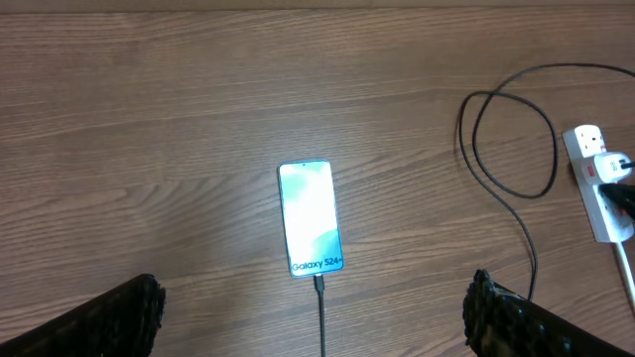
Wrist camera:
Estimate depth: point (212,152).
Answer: 449 mm.
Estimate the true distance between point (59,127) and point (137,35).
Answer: 164 mm.
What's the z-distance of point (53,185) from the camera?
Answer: 401 mm.
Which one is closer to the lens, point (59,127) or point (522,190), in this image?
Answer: Point (59,127).
